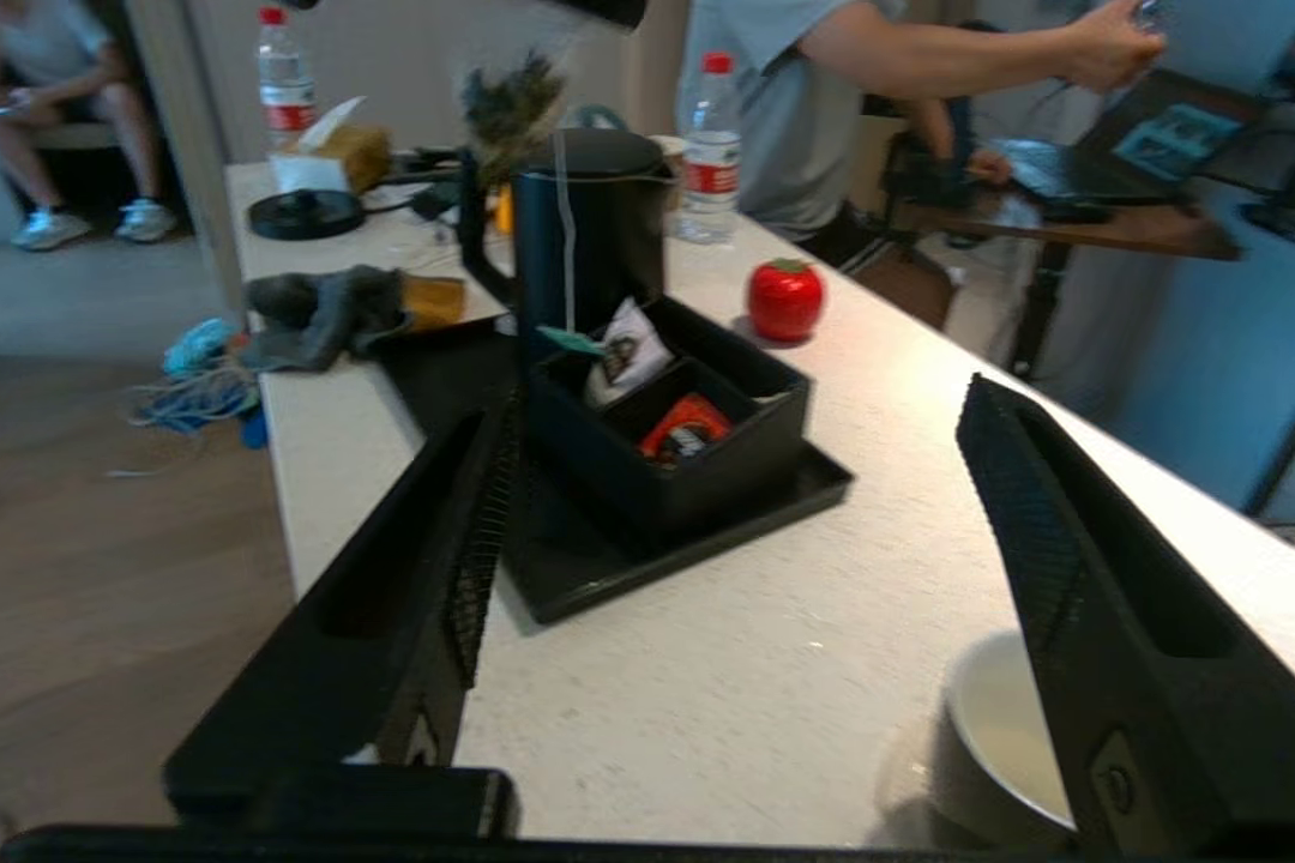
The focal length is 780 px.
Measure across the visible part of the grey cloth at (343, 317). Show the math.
Actual size ≈ 13.0 cm
Edges: (267, 326), (401, 312)
Size in pixels = √((401 - 267)² + (326 - 312)²) = 135 px
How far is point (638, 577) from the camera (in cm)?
46.7
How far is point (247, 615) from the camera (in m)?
1.50
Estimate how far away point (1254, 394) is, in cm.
147.7
